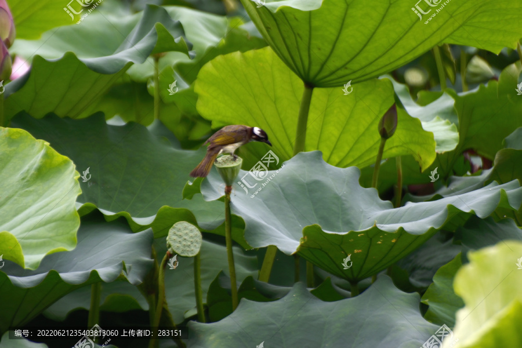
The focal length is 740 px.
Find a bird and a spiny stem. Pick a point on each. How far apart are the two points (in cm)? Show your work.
Bird: pixel (228, 145), depth ≈ 146.2 cm
Spiny stem: pixel (230, 248), depth ≈ 144.6 cm
Offset in the image plane ≈ 20.2 cm
Depth offset = 146.2 − 144.6 = 1.6 cm
Straight-line distance = √(offset in the image plane² + depth offset²) = √(20.2² + 1.6²) = 20.3 cm
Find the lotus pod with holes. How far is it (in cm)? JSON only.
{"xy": [184, 239], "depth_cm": 136.0}
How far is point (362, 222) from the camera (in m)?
1.614
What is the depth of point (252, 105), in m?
1.994
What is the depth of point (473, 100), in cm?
214.8
